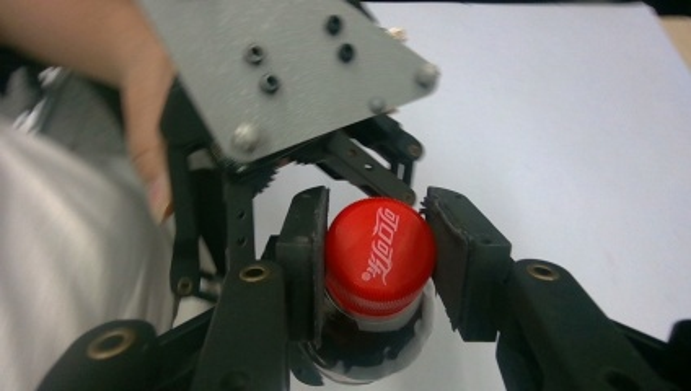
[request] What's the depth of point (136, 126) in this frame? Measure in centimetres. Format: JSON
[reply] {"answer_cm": 15.2}
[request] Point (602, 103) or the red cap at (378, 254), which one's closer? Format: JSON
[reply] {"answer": "red cap at (378, 254)"}
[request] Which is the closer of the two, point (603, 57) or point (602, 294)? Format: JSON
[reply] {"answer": "point (602, 294)"}
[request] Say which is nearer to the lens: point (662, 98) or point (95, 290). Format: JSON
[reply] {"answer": "point (95, 290)"}
